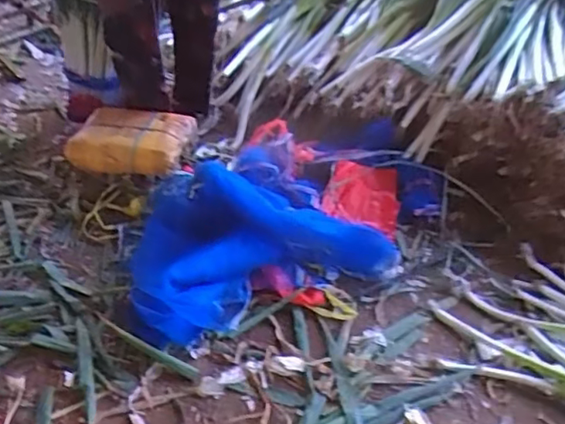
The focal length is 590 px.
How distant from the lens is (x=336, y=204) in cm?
167.2

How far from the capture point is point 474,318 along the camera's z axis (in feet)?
4.763

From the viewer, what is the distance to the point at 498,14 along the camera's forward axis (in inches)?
63.63

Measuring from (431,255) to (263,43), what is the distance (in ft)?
3.291

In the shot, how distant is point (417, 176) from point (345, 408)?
790 millimetres

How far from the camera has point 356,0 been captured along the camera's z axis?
2073 millimetres

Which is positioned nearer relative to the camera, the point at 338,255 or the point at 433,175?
the point at 338,255

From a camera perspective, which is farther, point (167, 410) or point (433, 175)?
point (433, 175)

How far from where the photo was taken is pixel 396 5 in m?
1.934

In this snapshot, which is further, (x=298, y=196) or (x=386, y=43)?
(x=386, y=43)

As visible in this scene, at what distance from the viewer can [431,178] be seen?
1.755 meters

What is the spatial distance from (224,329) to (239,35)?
129.2 cm

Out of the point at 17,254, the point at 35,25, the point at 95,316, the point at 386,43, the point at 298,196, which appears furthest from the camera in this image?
the point at 35,25

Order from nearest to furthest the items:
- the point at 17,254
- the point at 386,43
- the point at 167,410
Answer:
1. the point at 167,410
2. the point at 17,254
3. the point at 386,43

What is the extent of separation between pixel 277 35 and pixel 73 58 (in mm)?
683

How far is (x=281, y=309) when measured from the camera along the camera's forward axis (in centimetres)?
143.3

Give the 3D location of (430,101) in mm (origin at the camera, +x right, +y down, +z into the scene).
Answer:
(429, -318, 1779)

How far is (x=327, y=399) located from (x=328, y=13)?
58.98 inches

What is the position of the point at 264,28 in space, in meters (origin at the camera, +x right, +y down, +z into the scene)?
(-0.063, -0.615, 2.034)

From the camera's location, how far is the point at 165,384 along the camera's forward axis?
1.237m

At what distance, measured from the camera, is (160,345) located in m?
1.289

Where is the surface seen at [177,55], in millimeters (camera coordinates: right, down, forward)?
(-373, -549, 2103)

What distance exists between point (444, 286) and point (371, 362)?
32.6 centimetres
